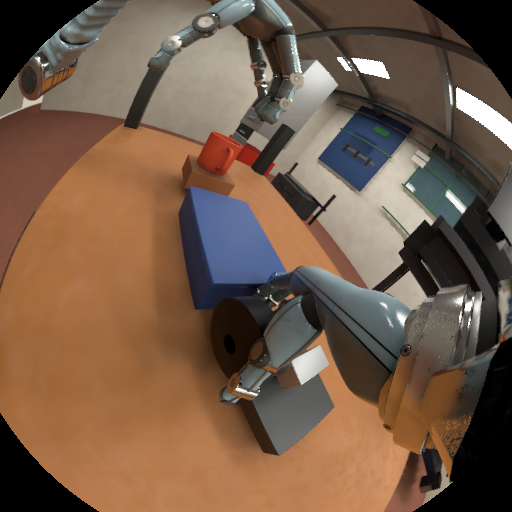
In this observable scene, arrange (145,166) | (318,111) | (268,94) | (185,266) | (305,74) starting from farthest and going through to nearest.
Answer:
(318,111)
(305,74)
(145,166)
(185,266)
(268,94)

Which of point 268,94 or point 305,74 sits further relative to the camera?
point 305,74

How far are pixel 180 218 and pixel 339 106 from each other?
24.572 feet

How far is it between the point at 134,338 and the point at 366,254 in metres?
4.829

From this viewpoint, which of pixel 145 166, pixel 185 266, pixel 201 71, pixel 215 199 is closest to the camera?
pixel 185 266

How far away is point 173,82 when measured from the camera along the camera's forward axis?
104.31 inches

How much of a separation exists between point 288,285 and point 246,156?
9.864 ft

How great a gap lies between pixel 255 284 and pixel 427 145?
576.5 centimetres

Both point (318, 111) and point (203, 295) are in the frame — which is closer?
point (203, 295)

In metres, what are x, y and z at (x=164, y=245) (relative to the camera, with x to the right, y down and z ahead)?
(-0.153, -0.018, 0.275)

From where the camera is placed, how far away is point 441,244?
1036mm

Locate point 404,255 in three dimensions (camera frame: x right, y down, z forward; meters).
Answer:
(1.431, -0.005, 1.333)

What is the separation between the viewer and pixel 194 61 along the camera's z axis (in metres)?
2.365

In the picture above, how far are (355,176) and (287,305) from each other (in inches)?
213.41

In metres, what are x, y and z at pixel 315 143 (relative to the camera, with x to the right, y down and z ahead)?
(2.131, -4.030, 5.372)

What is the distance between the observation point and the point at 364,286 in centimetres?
374.3

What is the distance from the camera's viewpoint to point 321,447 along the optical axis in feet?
0.502

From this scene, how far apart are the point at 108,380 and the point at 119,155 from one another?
544mm

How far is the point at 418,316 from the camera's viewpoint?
0.040 m

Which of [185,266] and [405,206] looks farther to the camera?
[405,206]

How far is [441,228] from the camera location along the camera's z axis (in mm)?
929

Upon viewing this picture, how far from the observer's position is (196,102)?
3.352 m

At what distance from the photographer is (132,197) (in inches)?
11.69
